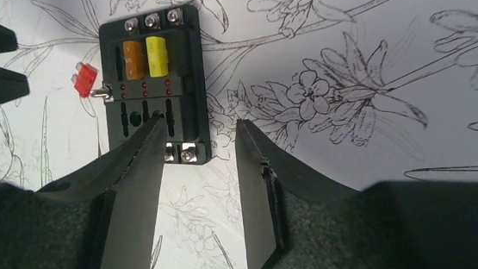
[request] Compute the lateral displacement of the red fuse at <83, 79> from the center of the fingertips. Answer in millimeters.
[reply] 76 mm to the left.
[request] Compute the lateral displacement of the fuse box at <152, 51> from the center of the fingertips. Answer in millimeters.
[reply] 20 mm to the left.
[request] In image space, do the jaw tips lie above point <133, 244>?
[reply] Yes.
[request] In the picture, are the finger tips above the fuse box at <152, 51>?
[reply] No.
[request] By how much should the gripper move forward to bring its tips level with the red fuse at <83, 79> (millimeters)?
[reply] 66 mm.
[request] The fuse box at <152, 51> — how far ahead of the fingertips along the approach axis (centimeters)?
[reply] 3.4 cm.
